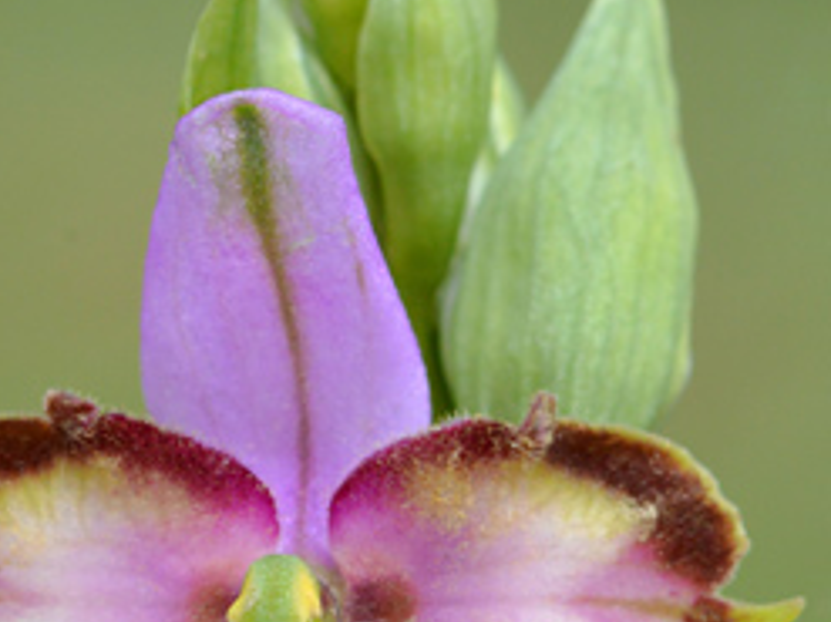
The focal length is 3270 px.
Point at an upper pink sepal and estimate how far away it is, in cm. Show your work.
Position in the image: (277, 304)
Edge pixels: (233, 95), (324, 556)
Size in pixels = √((324 - 233)² + (556 - 95)²) = 470 px
Real size ≈ 1.3 cm
Distance = focal length × real size / size in pixels = 3270 × 1.3 / 470 = 9.0 cm
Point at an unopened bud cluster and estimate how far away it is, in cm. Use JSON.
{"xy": [459, 139], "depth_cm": 9.7}
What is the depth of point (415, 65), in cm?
9.6
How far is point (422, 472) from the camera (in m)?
0.088
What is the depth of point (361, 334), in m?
0.088
